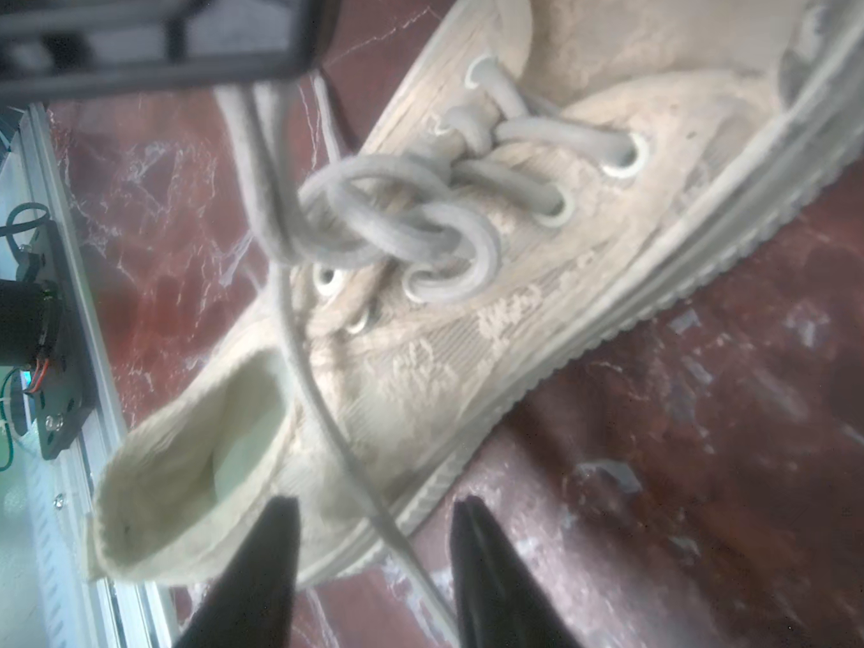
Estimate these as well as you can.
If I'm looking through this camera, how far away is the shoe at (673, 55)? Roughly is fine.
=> Roughly 0.09 metres
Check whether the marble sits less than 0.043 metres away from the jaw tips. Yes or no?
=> No
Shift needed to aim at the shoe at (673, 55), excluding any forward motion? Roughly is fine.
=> Right: 0.06 metres / up: 0.09 metres
